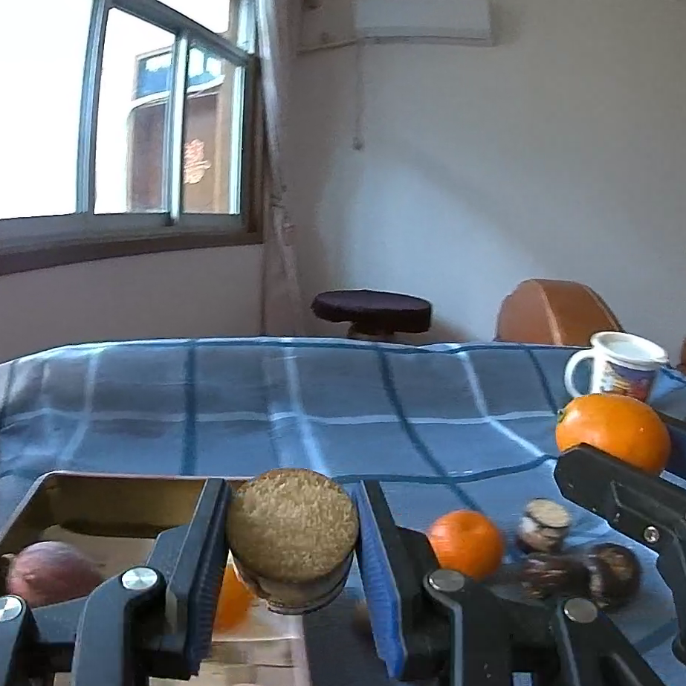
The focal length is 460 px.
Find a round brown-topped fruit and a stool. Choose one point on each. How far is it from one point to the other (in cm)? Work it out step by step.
Round brown-topped fruit: pixel (289, 528), depth ≈ 10.6 cm
Stool: pixel (371, 312), depth ≈ 214.5 cm
Difference in the image plane ≈ 51.9 cm
Depth difference = 214.5 − 10.6 = 203.9 cm
Straight-line distance = √(difference in the image plane² + depth difference²) = √(51.9² + 203.9²) = 210.4 cm
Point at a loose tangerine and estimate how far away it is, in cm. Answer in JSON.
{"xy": [466, 540], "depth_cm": 22.7}
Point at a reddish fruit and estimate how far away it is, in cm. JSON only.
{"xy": [53, 572], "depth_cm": 16.9}
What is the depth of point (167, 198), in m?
1.826
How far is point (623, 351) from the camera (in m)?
0.427
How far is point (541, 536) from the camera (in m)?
0.242
